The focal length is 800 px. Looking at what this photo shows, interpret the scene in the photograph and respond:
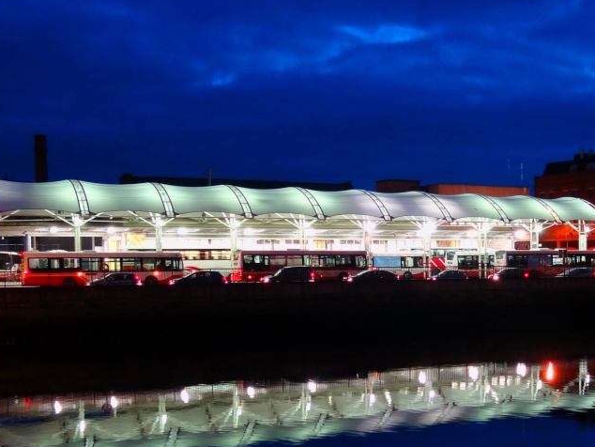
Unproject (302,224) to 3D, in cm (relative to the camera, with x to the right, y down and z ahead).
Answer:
(41, 11, 6234)

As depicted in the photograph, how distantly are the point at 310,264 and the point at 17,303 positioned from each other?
24829mm

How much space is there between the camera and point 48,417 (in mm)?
25943

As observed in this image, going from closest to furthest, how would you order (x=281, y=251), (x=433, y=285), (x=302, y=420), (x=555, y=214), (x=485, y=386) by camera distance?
(x=302, y=420) < (x=485, y=386) < (x=433, y=285) < (x=281, y=251) < (x=555, y=214)

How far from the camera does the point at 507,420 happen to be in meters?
24.8

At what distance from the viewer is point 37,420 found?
83.8 ft

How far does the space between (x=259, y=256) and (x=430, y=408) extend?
102 ft

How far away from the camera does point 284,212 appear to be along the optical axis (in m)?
60.0

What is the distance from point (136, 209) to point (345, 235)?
20.4 m

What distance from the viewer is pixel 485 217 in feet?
222

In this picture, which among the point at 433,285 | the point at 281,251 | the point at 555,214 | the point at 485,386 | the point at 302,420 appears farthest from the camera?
the point at 555,214

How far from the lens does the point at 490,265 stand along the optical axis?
63218mm

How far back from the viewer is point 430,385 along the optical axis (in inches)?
1218

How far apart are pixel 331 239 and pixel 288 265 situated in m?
12.8

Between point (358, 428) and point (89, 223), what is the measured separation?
4277cm

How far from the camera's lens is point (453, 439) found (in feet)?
74.0

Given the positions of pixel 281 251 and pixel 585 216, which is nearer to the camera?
pixel 281 251

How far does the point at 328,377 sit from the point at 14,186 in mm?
31795

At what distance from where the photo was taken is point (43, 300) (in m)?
37.1

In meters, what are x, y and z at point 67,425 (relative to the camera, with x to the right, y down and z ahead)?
(-7.11, 6.24, 24.61)

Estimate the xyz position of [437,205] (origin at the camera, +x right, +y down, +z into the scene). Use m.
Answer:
(11.87, -1.54, 67.30)

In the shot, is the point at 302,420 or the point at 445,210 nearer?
the point at 302,420
